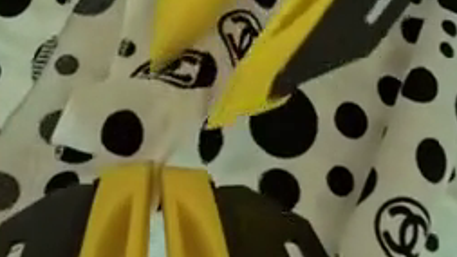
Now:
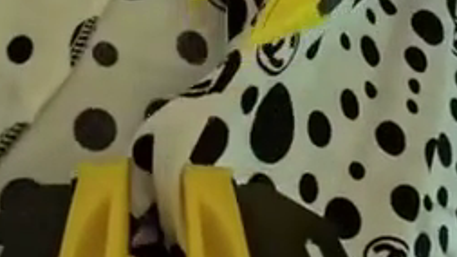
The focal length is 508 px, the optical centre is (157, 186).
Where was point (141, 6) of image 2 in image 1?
[100, 19]
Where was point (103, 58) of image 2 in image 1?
[65, 69]
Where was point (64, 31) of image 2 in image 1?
[27, 53]
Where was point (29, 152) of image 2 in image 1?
[0, 152]
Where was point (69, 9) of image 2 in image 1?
[31, 35]
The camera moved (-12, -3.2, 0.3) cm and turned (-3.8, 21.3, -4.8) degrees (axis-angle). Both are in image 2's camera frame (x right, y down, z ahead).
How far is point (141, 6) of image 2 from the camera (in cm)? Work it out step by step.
Match in image 1: (100, 19)
Lens distortion: too large to triangulate
Depth by eye ≈ 25.4 cm
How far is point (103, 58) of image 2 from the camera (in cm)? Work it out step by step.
Match in image 1: (65, 69)
Lens distortion: small
Corrected for the turn = (65, 69) rotated by (3.8, -21.3, 4.8) degrees = (-145, -6)
Disparity in x = -145 − 103 = -248 px
Pixels from centre = -145 − 157 = -302 px
Depth = (focal length × move right − pixels from centre × move ahead) / disparity = (508 × (-12) − (-302) × 0.3) / (-248) = (-6096 − (-90.6)) / (-248) = -6005.4 / (-248) = 24.2 cm
